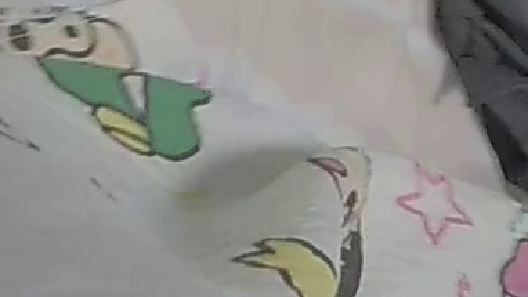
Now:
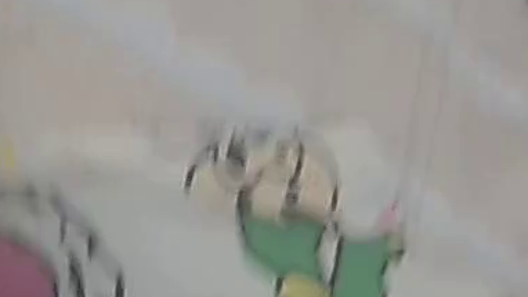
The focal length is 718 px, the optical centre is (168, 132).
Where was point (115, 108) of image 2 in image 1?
out of view
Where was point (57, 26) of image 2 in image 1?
out of view
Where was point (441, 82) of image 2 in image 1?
out of view
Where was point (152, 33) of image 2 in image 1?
out of view
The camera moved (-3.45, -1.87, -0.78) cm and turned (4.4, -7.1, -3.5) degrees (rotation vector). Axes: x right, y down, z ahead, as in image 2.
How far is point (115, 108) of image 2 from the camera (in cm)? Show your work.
In image 1: out of view, so can't triangulate
Depth: about 19.3 cm
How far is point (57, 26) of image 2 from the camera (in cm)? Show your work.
In image 1: out of view, so can't triangulate
Depth: about 18.7 cm
